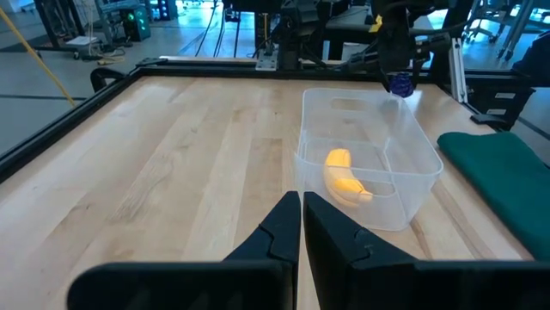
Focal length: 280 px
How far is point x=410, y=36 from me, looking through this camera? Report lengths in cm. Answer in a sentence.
The camera depth at point x=410, y=36 is 48.7 centimetres.
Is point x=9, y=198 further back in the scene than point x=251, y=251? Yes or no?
Yes.
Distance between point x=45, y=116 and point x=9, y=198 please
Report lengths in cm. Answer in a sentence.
The real-world distance between point x=45, y=116 and point x=9, y=198 is approximately 254.7 centimetres.
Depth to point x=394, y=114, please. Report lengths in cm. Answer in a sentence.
Point x=394, y=114 sits 38.7 centimetres from the camera.
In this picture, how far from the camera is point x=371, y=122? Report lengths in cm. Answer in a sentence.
The camera is separated from point x=371, y=122 by 42.5 centimetres.
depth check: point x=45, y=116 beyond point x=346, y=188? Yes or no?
Yes.
